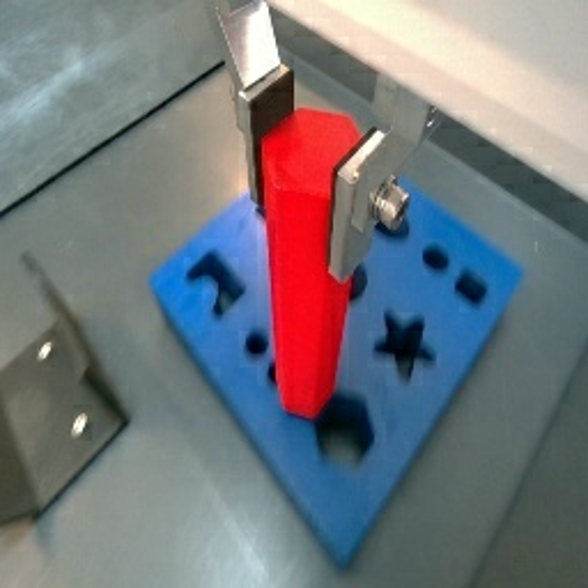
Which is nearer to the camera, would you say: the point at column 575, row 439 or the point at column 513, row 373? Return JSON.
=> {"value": "point at column 575, row 439"}
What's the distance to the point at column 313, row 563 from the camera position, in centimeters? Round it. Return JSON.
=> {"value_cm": 25}
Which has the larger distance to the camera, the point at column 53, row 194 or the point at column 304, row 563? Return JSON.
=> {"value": "point at column 53, row 194"}
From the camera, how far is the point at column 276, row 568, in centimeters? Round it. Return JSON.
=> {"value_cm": 25}
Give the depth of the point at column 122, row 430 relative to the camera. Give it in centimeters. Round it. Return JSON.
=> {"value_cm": 30}
